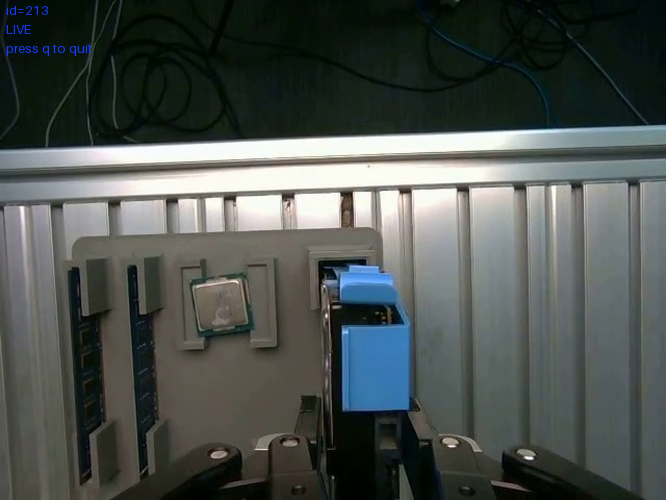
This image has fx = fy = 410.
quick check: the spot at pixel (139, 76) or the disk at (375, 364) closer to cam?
the disk at (375, 364)

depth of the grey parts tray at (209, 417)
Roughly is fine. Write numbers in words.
twenty-eight centimetres

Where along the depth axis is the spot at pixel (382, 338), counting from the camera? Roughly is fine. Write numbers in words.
twelve centimetres

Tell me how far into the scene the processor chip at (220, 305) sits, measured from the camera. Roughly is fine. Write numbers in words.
twenty-six centimetres

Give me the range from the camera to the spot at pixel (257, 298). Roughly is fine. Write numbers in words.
twenty-seven centimetres

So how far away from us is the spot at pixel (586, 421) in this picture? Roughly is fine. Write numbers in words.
twenty-nine centimetres

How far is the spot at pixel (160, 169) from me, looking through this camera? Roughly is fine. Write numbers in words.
twenty-eight centimetres

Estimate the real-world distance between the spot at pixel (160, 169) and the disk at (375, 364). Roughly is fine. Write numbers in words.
twenty-two centimetres

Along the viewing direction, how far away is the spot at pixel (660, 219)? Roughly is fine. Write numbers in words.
twenty-eight centimetres

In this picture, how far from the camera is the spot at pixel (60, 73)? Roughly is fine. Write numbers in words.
one hundred ten centimetres

